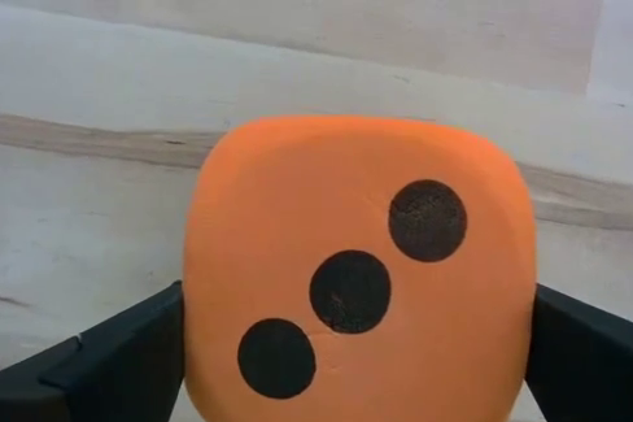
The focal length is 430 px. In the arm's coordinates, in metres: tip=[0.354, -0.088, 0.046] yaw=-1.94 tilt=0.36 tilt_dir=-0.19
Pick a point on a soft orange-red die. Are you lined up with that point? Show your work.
Soft orange-red die: pixel (353, 286)
Spot straight below the gripper: (361, 303)
Gap right in the picture: about -0.002 m
Gap up in the picture: about 0.006 m
Picture right, in the arm's axes = (cos(yaw), sin(yaw)) = (cos(-1.94), sin(-1.94)) = (-0.361, -0.933)
Picture up, in the arm's axes = (-sin(yaw), cos(yaw)) = (0.933, -0.361)
Move = gap right * picture right + gap up * picture up = -0.002 * (-0.361, -0.933) + 0.006 * (0.933, -0.361) = (0.006, 0.000) m
Target = tip + move = (0.354, -0.088) + (0.006, 0.000) = (0.360, -0.088) m
Distance to move = sqrt(0.006^2 + 0.000^2) = 0.006 m
Lined up (within 0.02 m)? 0.006 < 0.02, so yes
